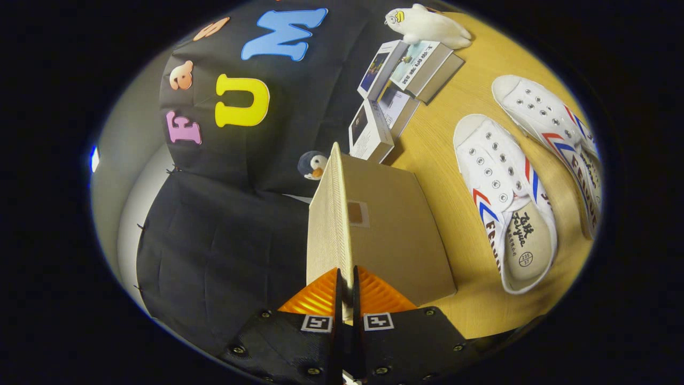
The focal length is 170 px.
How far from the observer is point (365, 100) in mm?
504

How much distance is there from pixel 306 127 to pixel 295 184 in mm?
480

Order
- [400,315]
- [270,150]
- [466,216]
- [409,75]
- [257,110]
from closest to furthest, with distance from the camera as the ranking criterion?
[400,315] → [466,216] → [409,75] → [257,110] → [270,150]

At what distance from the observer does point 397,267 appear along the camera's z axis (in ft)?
0.564

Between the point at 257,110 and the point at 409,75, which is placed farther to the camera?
the point at 257,110

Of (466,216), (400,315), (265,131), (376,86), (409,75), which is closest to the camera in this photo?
(400,315)

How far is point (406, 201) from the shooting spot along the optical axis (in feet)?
0.842

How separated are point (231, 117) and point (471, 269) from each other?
1.087 m

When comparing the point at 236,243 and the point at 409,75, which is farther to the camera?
the point at 236,243

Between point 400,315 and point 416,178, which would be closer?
point 400,315

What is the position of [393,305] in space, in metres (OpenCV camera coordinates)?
(0.027, 0.070, 0.082)

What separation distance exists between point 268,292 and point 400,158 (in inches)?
39.01

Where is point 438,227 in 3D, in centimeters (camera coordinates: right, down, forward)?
(15.2, 5.3, 25.9)

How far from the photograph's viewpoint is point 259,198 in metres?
1.082

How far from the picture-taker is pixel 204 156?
0.847m

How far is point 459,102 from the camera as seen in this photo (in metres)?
0.216

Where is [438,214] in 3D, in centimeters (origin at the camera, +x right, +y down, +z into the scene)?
(15.4, 2.8, 26.5)

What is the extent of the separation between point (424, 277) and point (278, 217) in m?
1.044

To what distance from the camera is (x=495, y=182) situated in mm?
130

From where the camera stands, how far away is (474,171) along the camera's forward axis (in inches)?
6.21

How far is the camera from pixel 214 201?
0.918 meters

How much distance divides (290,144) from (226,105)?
449mm

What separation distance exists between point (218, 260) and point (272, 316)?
1.037 meters
